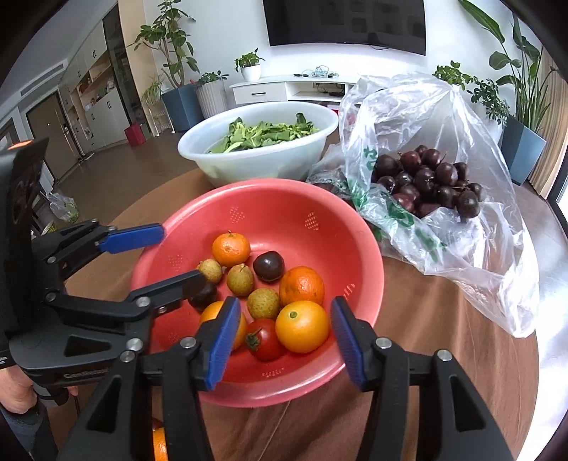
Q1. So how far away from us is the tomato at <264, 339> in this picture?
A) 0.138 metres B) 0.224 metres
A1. A

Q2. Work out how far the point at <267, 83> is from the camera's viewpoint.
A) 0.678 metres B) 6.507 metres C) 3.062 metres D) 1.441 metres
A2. D

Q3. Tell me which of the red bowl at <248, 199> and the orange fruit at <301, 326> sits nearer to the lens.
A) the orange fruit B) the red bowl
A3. A

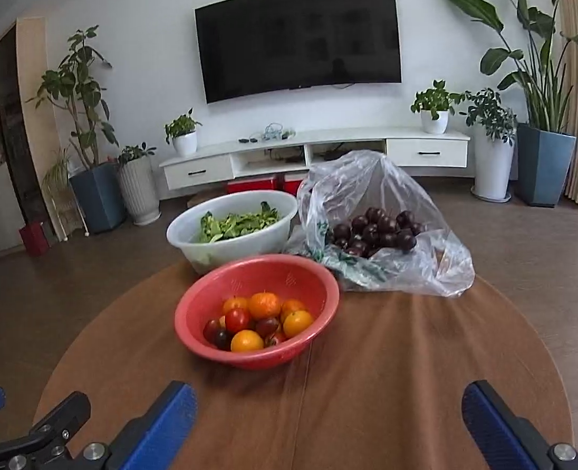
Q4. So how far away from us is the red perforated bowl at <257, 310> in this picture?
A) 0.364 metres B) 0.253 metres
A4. A

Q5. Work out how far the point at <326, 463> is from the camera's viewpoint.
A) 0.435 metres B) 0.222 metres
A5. B

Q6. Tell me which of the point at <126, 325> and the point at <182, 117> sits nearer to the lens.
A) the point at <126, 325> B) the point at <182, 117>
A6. A

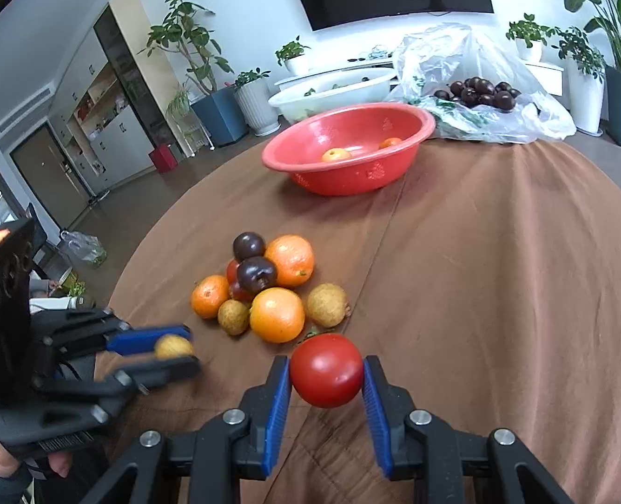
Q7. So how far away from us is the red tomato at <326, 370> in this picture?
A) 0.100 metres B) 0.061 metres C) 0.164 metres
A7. A

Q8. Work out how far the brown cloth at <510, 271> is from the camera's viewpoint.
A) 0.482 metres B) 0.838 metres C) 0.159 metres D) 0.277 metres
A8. C

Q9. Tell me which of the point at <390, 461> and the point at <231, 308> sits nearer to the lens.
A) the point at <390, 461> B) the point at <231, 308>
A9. A

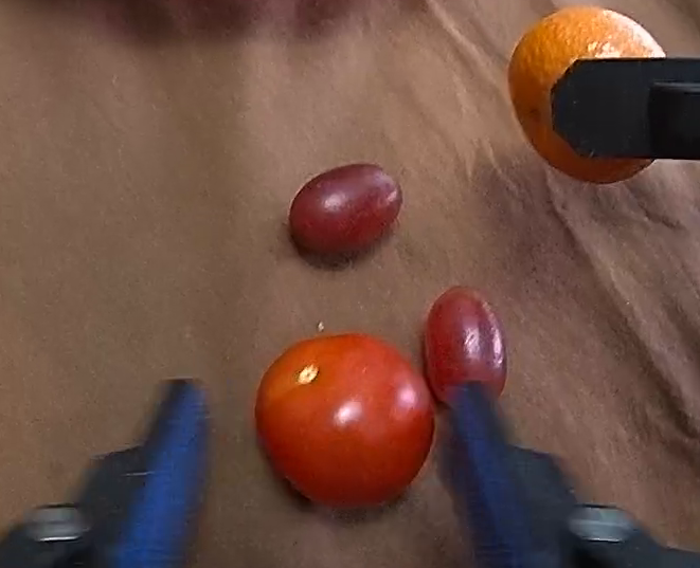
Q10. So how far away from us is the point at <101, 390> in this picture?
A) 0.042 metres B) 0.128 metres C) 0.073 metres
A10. B

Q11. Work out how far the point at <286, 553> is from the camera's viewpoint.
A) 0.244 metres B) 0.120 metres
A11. B

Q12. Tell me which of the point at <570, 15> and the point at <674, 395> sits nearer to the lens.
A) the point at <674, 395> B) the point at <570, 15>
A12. B

